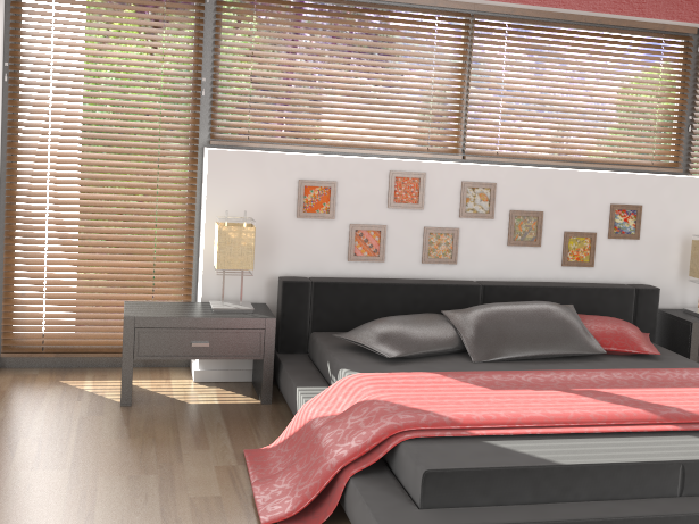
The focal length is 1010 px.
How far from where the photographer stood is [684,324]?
547 centimetres

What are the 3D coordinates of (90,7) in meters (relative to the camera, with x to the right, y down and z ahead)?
(-1.33, -1.31, 5.27)

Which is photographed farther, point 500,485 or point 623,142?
point 623,142

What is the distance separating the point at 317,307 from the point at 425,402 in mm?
1535

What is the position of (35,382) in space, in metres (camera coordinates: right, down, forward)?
(-1.54, 0.59, 5.17)

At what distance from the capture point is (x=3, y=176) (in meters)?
5.28

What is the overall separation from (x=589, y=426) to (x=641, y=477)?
1.15ft

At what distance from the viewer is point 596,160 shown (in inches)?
232

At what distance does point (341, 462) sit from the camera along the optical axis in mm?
3489

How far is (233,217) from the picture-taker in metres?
5.11

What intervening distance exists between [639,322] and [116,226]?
2905 millimetres

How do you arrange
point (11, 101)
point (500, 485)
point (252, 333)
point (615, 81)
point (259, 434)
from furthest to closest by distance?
point (615, 81) > point (11, 101) > point (252, 333) > point (259, 434) > point (500, 485)

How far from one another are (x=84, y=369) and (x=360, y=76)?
214 centimetres

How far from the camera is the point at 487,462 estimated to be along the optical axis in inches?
129

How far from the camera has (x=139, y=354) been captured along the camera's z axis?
4.81 metres

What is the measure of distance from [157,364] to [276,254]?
0.92 m

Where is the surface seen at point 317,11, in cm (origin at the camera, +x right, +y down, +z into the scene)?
(-17, -136, 546)

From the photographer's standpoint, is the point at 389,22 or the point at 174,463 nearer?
the point at 174,463

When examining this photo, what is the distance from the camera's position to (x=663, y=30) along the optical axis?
585cm

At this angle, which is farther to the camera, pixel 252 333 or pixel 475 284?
pixel 475 284

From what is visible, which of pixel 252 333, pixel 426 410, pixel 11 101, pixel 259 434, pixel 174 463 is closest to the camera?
pixel 426 410

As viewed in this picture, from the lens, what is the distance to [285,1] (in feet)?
17.8

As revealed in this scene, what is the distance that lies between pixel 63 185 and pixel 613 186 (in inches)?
118
